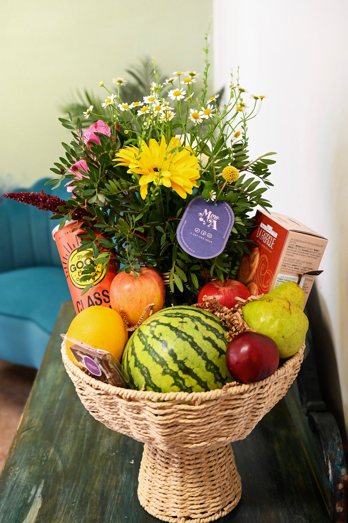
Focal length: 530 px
Query: What's the camera's distance to the orange beverage can near (78, 266)?
(A) 146.7 in
(B) 70.1 in
(C) 307.1 in
(D) 33.5 in
Result: D
Query: What's the camera's distance to the purple gift tag near (205, 228)?
(A) 8.3 in
(B) 30.1 in
(C) 15.8 in
(D) 57.4 in
Result: B
Query: What's the camera's distance to the cardboard biscuit box?
(A) 30.5 in
(B) 19.0 in
Result: A
Query: What's the camera's distance to the green pear near (278, 322)?
(A) 27.2 in
(B) 52.8 in
(C) 102.5 in
Result: A
Query: What's the camera's distance to the orange citrus fruit?
(A) 40.3 in
(B) 20.1 in
(C) 28.5 in
Result: C
Query: What's the camera's distance to the small watermelon?
(A) 49.1 in
(B) 26.6 in
Result: B
Query: Confirm or deny: the orange citrus fruit is wider than 8 in.
(A) Yes
(B) No
Result: B
Query: Distance between the orange citrus fruit near (98, 330) and the small watermelon near (177, 351) please
(A) 2.4 in
(B) 4.7 in
(C) 9.2 in
(D) 17.8 in
Result: B
